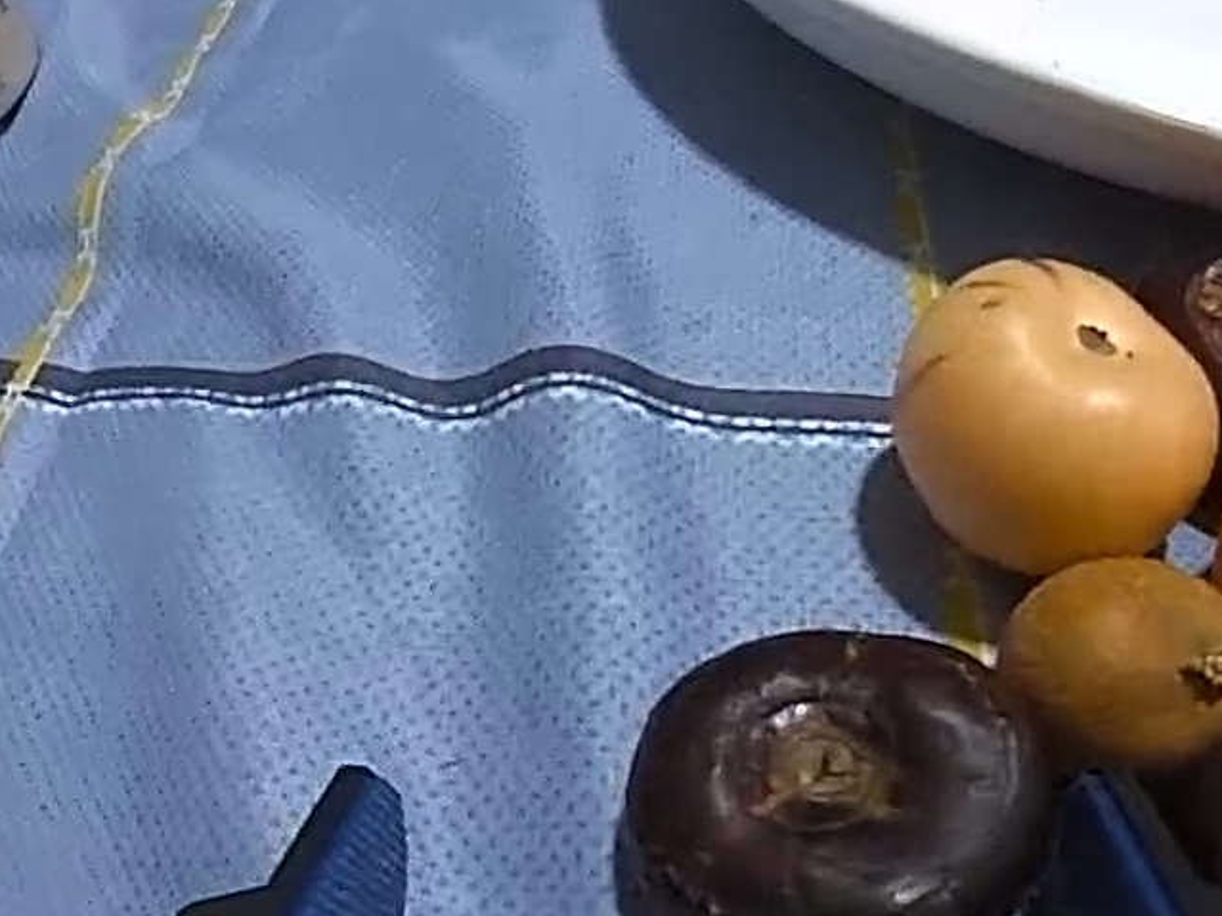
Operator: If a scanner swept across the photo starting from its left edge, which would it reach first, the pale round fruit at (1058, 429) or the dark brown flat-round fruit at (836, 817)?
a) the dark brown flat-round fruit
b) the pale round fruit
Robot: a
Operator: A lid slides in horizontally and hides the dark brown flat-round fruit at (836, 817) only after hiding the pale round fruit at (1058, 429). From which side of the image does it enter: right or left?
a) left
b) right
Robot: b
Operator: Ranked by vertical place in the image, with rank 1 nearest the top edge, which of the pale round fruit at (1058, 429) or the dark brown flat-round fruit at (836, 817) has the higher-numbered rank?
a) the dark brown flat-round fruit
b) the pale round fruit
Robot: a
